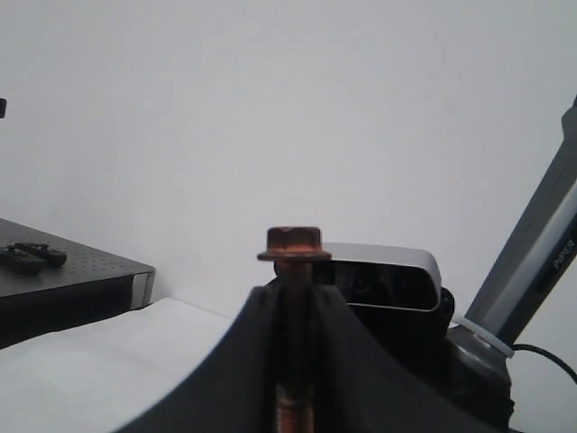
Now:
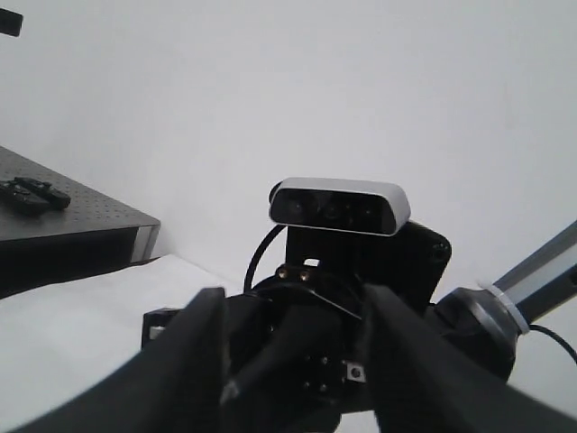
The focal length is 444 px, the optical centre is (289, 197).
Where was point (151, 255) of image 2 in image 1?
[150, 300]
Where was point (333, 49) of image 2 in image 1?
[289, 87]
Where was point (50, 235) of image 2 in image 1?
[46, 289]
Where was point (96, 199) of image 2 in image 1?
[93, 255]
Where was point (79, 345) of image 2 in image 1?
[74, 382]
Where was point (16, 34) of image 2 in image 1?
[2, 116]
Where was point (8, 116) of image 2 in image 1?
[9, 191]
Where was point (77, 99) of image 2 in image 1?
[70, 166]
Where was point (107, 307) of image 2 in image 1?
[103, 348]
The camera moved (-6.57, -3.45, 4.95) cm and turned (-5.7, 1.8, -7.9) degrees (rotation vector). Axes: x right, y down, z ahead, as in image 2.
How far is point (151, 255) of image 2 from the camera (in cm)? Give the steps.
Match in image 1: (150, 300)
Lens distortion: small
Without the rotation = (150, 300) rotated by (5.7, -1.8, 7.9) degrees = (127, 235)
Shift in x = 127 - 151 = -24 px
Pixels from centre = 127 - 289 = -162 px
Depth = (focal length * move right - pixels from centre * move ahead) / shift = (444 * (-6.57) - (-162) * 4.95) / (-24) = (-2917.08 - (-801.9)) / (-24) = -2115.18 / (-24) = 88.1 cm
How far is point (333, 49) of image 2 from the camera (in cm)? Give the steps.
Match in image 1: (289, 87)
Lens distortion: small
Without the rotation = (289, 87) rotated by (5.7, -1.8, 7.9) degrees = (294, 39)
Shift in x = 294 - 333 = -39 px
Pixels from centre = 294 - 289 = 5 px
Depth = (focal length * move right - pixels from centre * move ahead) / shift = (444 * (-6.57) - 5 * 4.95) / (-39) = (-2917.08 - 24.75) / (-39) = -2941.83 / (-39) = 75.4 cm
